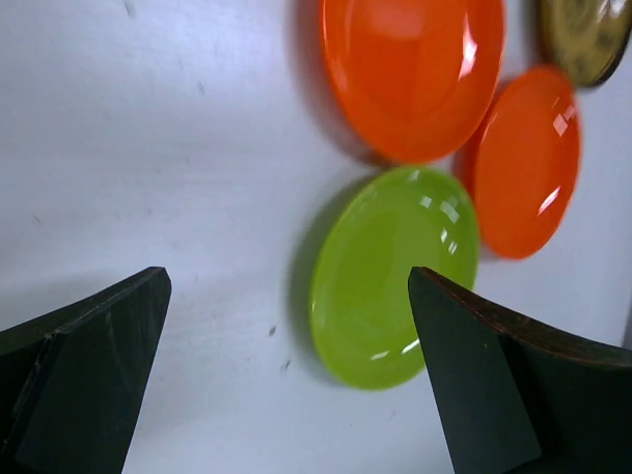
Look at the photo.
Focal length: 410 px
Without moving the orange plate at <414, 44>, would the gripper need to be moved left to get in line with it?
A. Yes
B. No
B. No
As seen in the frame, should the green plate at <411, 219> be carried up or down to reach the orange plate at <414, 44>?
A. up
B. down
A. up
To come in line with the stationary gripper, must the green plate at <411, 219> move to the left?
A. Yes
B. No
A. Yes
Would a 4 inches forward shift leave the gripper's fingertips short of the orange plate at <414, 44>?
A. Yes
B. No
A. Yes
